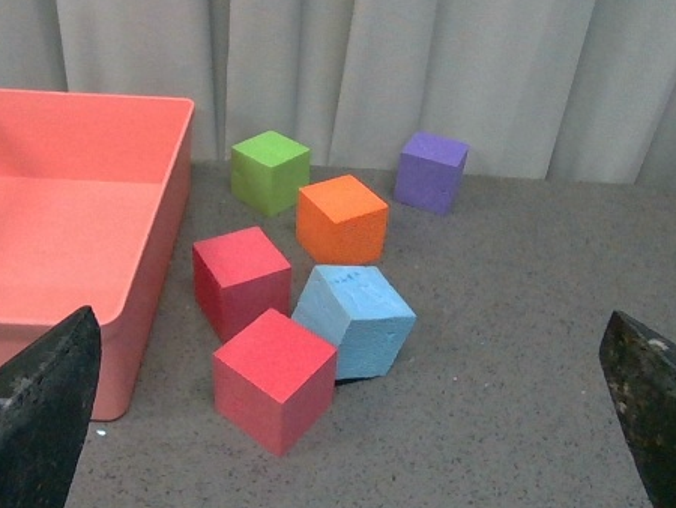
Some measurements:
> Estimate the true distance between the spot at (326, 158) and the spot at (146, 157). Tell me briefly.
approx 21.6 cm
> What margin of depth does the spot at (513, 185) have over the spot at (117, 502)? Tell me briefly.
About 37.7 cm further away.
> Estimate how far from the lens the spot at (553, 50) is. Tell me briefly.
About 64.4 cm from the camera.
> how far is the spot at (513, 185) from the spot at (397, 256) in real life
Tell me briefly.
I get 22.6 cm.
